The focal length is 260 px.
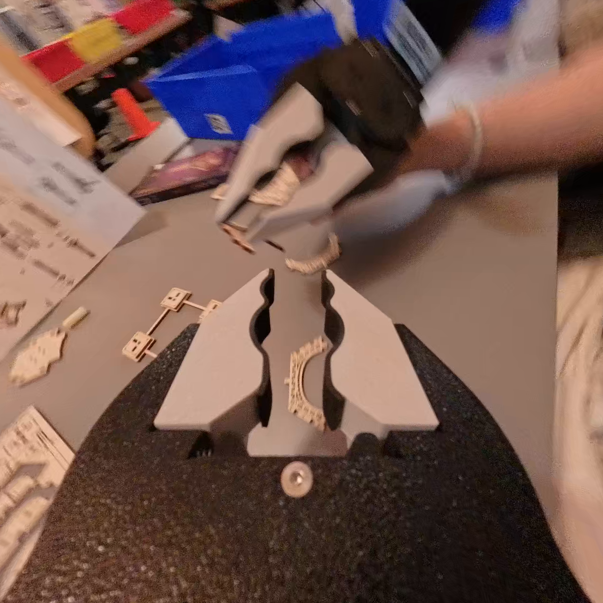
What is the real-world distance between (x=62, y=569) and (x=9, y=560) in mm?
251

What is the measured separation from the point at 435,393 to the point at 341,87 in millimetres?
187

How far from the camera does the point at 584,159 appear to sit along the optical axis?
24.7 centimetres

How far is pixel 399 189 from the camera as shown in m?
0.30

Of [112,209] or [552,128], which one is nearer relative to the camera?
[552,128]

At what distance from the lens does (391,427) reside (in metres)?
0.06

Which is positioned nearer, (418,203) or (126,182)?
(418,203)

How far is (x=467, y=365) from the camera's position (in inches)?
7.15

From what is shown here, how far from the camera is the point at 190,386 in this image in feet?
0.24

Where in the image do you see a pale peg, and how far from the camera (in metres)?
[75,317], 0.298 metres

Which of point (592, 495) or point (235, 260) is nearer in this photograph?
point (592, 495)

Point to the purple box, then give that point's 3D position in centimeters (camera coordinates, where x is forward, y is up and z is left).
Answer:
[183,177], at (41.0, 19.6, 18.8)

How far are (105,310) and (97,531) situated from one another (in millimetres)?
327

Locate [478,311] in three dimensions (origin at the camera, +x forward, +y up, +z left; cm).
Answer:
(20.0, -0.8, -13.4)

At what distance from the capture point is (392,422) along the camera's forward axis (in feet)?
0.21

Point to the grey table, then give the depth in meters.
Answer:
[442, 292], 0.216 meters

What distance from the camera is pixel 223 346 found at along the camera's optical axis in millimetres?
85

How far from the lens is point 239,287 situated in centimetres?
27.4

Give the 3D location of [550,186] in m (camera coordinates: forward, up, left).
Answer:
(0.247, 0.108, -0.232)

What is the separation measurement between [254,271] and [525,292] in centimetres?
23.7
